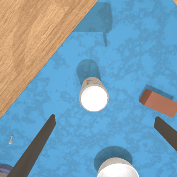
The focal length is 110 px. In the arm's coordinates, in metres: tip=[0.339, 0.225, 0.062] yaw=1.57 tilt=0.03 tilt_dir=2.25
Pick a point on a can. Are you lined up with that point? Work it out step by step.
Can: at (93, 95)
Spot straight below the gripper: (96, 92)
Gap right in the picture ~ -0.006 m
Gap up in the picture ~ -0.006 m
Picture right, in the arm's axes = (cos(yaw), sin(yaw)) = (cos(1.57), sin(1.57)) = (0.001, 1.000)
Picture up, in the arm's axes = (-sin(yaw), cos(yaw)) = (-1.000, 0.001)
Move = gap right * picture right + gap up * picture up = -0.006 * (0.001, 1.000) + (-0.006) * (-1.000, 0.001) = (0.006, -0.006) m
Goal = tip + move = (0.339, 0.225) + (0.006, -0.006) = (0.345, 0.219) m
Length of the move = sqrt(0.006**2 + (-0.006)**2) = 0.008 m
Lined up (within 0.02 m)? 0.008 < 0.02, so yes
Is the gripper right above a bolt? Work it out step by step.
Bolt: at (10, 141)
Spot straight below the gripper: (96, 92)
Gap right in the picture ~ -0.293 m
Gap up in the picture ~ -0.213 m
Picture right, in the arm's axes = (cos(yaw), sin(yaw)) = (cos(1.57), sin(1.57)) = (0.001, 1.000)
Picture up, in the arm's axes = (-sin(yaw), cos(yaw)) = (-1.000, 0.001)
Move = gap right * picture right + gap up * picture up = -0.293 * (0.001, 1.000) + (-0.213) * (-1.000, 0.001) = (0.213, -0.293) m
Goal = tip + move = (0.339, 0.225) + (0.213, -0.293) = (0.552, -0.068) m
Length of the move = sqrt(0.213**2 + (-0.293)**2) = 0.362 m
Lined up (within 0.02 m)? 0.362 >= 0.02, so no
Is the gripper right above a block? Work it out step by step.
Block: at (159, 103)
Spot straight below the gripper: (96, 92)
Gap right in the picture ~ 0.199 m
Gap up in the picture ~ -0.056 m
Picture right, in the arm's axes = (cos(yaw), sin(yaw)) = (cos(1.57), sin(1.57)) = (0.001, 1.000)
Picture up, in the arm's axes = (-sin(yaw), cos(yaw)) = (-1.000, 0.001)
Move = gap right * picture right + gap up * picture up = 0.199 * (0.001, 1.000) + (-0.056) * (-1.000, 0.001) = (0.056, 0.199) m
Goal = tip + move = (0.339, 0.225) + (0.056, 0.199) = (0.395, 0.424) m
Length of the move = sqrt(0.056**2 + 0.199**2) = 0.207 m
Lined up (within 0.02 m)? 0.207 >= 0.02, so no
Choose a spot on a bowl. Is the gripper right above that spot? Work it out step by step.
Bowl: at (116, 168)
Spot straight below the gripper: (96, 92)
Gap right in the picture ~ 0.098 m
Gap up in the picture ~ -0.343 m
Picture right, in the arm's axes = (cos(yaw), sin(yaw)) = (cos(1.57), sin(1.57)) = (0.001, 1.000)
Picture up, in the arm's axes = (-sin(yaw), cos(yaw)) = (-1.000, 0.001)
Move = gap right * picture right + gap up * picture up = 0.098 * (0.001, 1.000) + (-0.343) * (-1.000, 0.001) = (0.343, 0.098) m
Goal = tip + move = (0.339, 0.225) + (0.343, 0.098) = (0.682, 0.323) m
Length of the move = sqrt(0.343**2 + 0.098**2) = 0.357 m
Lined up (within 0.02 m)? 0.357 >= 0.02, so no
